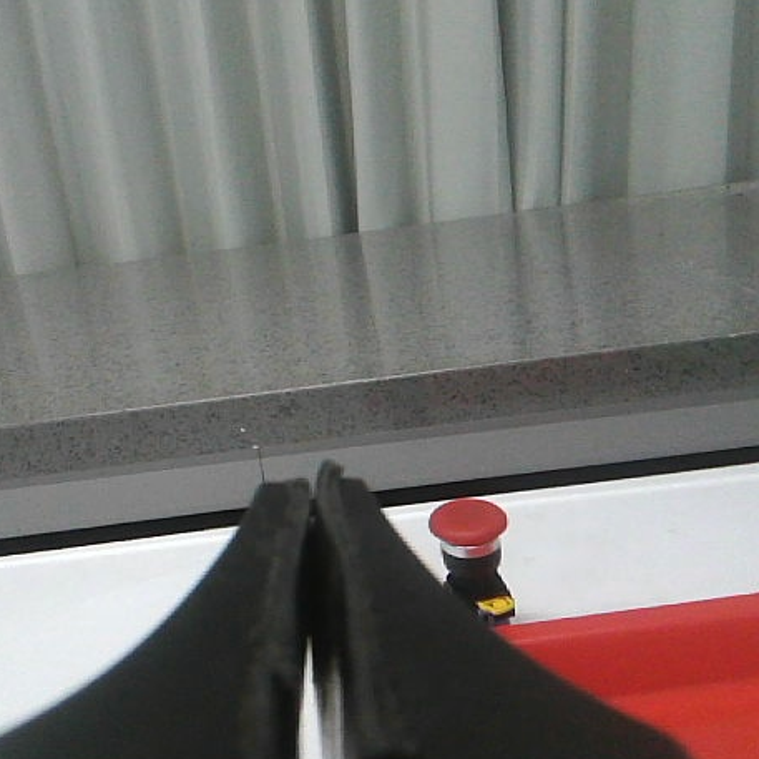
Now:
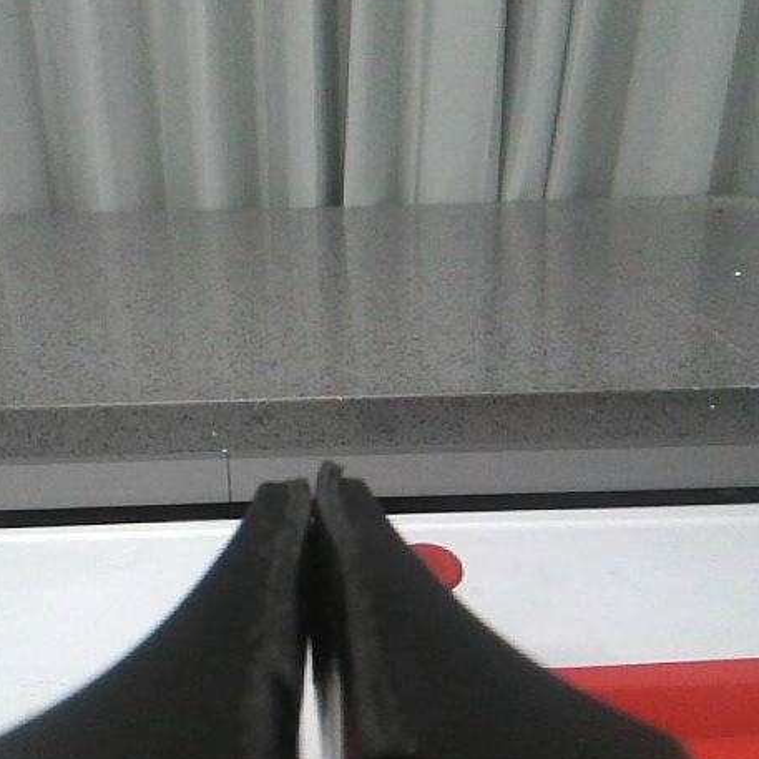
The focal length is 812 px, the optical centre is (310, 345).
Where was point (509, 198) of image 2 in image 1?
[524, 207]
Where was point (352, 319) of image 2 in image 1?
[375, 318]
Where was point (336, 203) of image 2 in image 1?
[352, 230]
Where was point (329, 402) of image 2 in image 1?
[356, 386]
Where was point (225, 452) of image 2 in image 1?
[256, 449]
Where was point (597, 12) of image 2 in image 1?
[589, 18]
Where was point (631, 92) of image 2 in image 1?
[635, 93]
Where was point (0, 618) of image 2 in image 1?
[41, 629]
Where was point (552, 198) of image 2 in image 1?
[567, 203]
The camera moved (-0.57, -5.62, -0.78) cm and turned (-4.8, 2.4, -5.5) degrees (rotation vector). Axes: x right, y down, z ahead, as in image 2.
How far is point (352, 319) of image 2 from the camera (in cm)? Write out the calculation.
In image 1: (375, 318)
Lens distortion: small
Corrected for the turn = (375, 318) rotated by (4.8, -2.4, 5.5) degrees = (347, 255)
Parallax in y = 255 − 319 = -64 px
Pixels from centre = 255 − 345 = -90 px
Depth = (focal length × move down − pixels from centre × move ahead) ÷ parallax = (812 × (-5.62) − (-90) × (-0.78)) ÷ (-64) = (-4563.44 − 70.2) ÷ (-64) = -4633.64 ÷ (-64) = 72.4 cm
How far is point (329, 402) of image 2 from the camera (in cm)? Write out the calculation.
In image 1: (356, 386)
Lens distortion: small
Corrected for the turn = (356, 386) rotated by (4.8, -2.4, 5.5) degrees = (321, 321)
Parallax in y = 321 − 402 = -81 px
Pixels from centre = 321 − 345 = -24 px
Depth = (focal length × move down − pixels from centre × move ahead) ÷ parallax = (812 × (-5.62) − (-24) × (-0.78)) ÷ (-81) = (-4563.44 − 18.72) ÷ (-81) = -4582.16 ÷ (-81) = 56.6 cm
